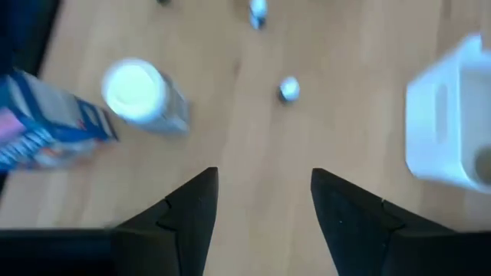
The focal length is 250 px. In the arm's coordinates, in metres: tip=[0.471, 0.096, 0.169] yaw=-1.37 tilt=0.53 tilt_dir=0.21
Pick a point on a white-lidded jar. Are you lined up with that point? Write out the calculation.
White-lidded jar: at (143, 98)
Where the gripper would land: (254, 178)
Offset right in the image ≈ -0.086 m
Offset up in the image ≈ 0.059 m
Image right, in the arm's axes = (cos(yaw), sin(yaw)) = (cos(-1.37), sin(-1.37)) = (0.199, -0.980)
Image up, in the arm's axes = (-sin(yaw), cos(yaw)) = (0.980, 0.199)
Move = offset right × image right + offset up × image up = -0.086 × (0.199, -0.980) + 0.059 × (0.980, 0.199) = (0.041, 0.096) m
Goal = tip + move = (0.471, 0.096) + (0.041, 0.096) = (0.512, 0.192) m
Distance to move = √(0.041² + 0.096²) = 0.104 m
Lined up (within 0.02 m)? 0.104 ≥ 0.02, so no
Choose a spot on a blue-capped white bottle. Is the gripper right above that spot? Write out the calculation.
Blue-capped white bottle: at (258, 20)
Where the gripper would land: (254, 178)
Offset right in the image ≈ 0.004 m
Offset up in the image ≈ 0.184 m
Image right, in the arm's axes = (cos(yaw), sin(yaw)) = (cos(-1.37), sin(-1.37)) = (0.199, -0.980)
Image up, in the arm's axes = (-sin(yaw), cos(yaw)) = (0.980, 0.199)
Move = offset right × image right + offset up × image up = 0.004 × (0.199, -0.980) + 0.184 × (0.980, 0.199) = (0.181, 0.033) m
Goal = tip + move = (0.471, 0.096) + (0.181, 0.033) = (0.652, 0.129) m
Distance to move = √(0.181² + 0.033²) = 0.184 m
Lined up (within 0.02 m)? 0.184 ≥ 0.02, so no
